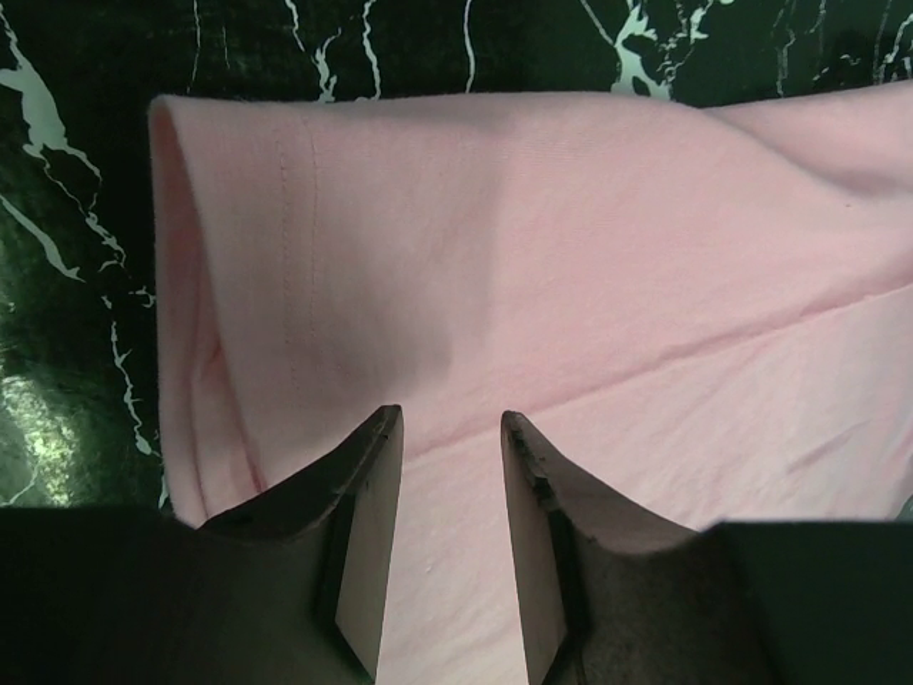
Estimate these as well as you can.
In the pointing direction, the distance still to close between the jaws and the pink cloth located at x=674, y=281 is 7.5 centimetres.
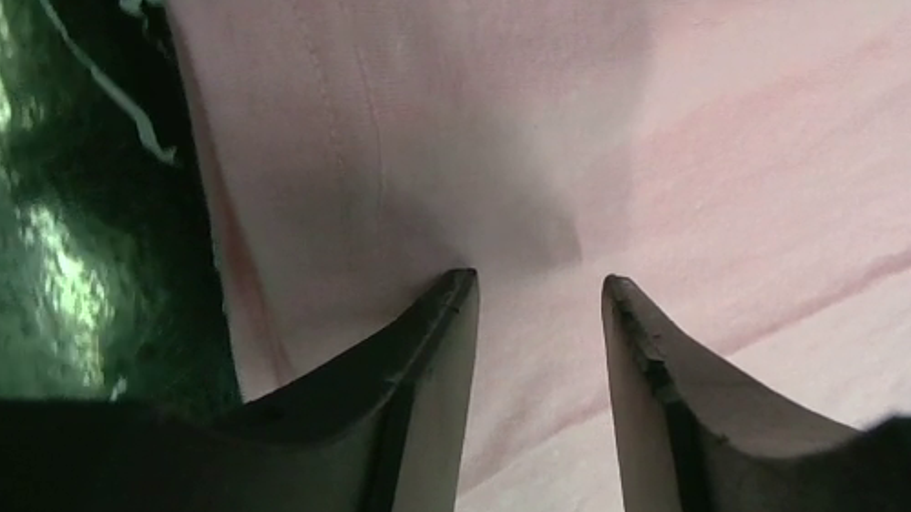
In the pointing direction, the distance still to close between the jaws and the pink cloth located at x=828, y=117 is 5.3 centimetres.
